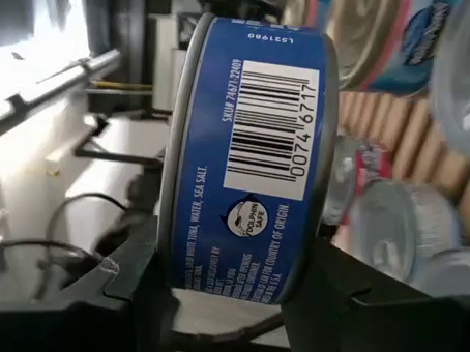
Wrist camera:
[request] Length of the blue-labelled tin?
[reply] ~0.068 metres.
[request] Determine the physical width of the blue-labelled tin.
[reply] ~0.036 metres.
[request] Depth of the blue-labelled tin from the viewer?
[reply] ~0.073 metres.
